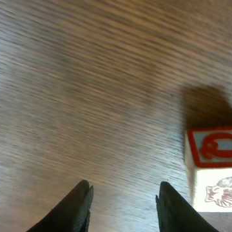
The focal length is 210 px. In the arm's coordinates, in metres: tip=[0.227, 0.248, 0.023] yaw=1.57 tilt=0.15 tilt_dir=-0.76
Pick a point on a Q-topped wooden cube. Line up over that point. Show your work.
Q-topped wooden cube: pixel (222, 168)
Going straight down, the gripper lands at: (129, 144)
Gap right in the image ≈ 0.043 m
Gap up in the image ≈ 0.013 m, after correcting for the viewing angle (in raw pixels, the point is below the landing spot)
Image right, in the arm's axes = (cos(yaw), sin(yaw)) = (cos(1.57), sin(1.57)) = (0.001, 1.000)
Image up, in the arm's axes = (-sin(yaw), cos(yaw)) = (-1.000, 0.001)
Move = gap right × image right + gap up × image up = 0.043 × (0.001, 1.000) + 0.013 × (-1.000, 0.001) = (-0.013, 0.043) m
Target = tip + move = (0.227, 0.248) + (-0.013, 0.043) = (0.214, 0.291) m
Distance to move = √((-0.013)² + 0.043²) = 0.045 m
Lined up before moving (within 0.02 m)? 0.045 ≥ 0.02, so no
